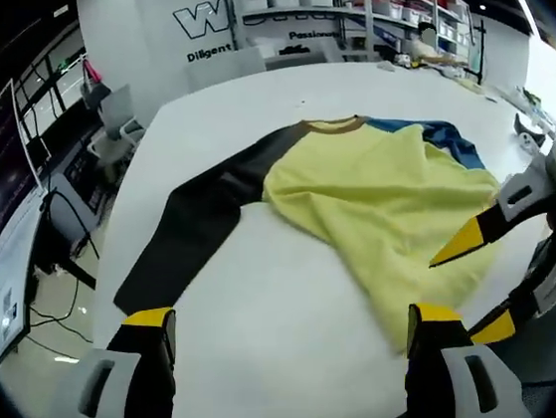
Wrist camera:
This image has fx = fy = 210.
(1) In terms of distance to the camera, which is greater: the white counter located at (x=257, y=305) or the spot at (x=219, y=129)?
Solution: the spot at (x=219, y=129)
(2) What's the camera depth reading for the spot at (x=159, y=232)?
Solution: 25 cm
